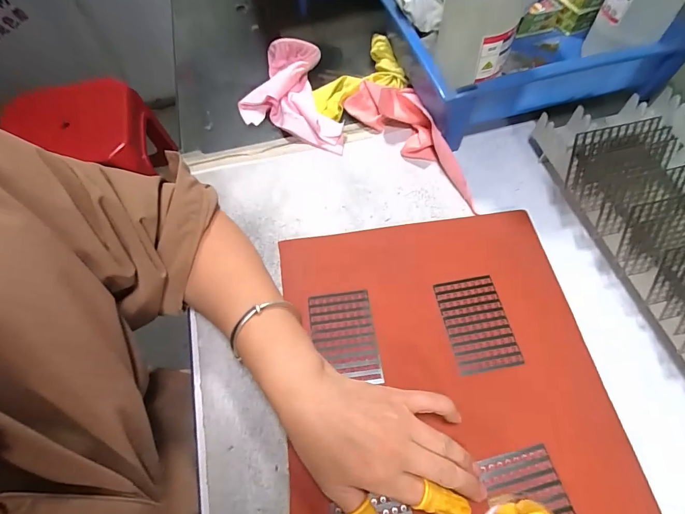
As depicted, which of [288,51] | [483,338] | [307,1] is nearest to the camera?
[483,338]

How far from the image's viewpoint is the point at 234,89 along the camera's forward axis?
5.693ft

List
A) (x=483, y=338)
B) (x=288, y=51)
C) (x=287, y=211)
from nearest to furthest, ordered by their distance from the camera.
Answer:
(x=483, y=338)
(x=287, y=211)
(x=288, y=51)

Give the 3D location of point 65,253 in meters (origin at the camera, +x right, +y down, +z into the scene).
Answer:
(-0.152, -0.002, 0.205)

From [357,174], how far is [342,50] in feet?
0.901

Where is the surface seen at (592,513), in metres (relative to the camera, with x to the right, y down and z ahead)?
(0.184, 0.189, 0.275)

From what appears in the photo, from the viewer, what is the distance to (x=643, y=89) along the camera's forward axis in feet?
1.444

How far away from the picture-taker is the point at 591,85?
419 mm

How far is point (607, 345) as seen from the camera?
1.058 ft

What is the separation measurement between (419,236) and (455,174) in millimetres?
85

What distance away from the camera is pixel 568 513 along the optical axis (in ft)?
0.872

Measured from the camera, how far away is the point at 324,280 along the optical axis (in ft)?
1.190

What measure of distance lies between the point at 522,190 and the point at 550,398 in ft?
0.715

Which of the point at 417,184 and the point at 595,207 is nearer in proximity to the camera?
the point at 595,207

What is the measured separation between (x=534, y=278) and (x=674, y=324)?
10.5cm

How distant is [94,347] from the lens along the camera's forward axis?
0.205 meters

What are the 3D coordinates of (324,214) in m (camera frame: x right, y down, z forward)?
(-0.019, -0.046, 0.405)

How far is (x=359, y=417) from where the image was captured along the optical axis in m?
0.252

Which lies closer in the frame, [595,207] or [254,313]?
[254,313]

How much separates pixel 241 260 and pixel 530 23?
18.99 inches

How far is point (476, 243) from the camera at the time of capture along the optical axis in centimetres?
36.9

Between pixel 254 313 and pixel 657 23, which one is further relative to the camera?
pixel 657 23

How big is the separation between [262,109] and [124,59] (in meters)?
1.502
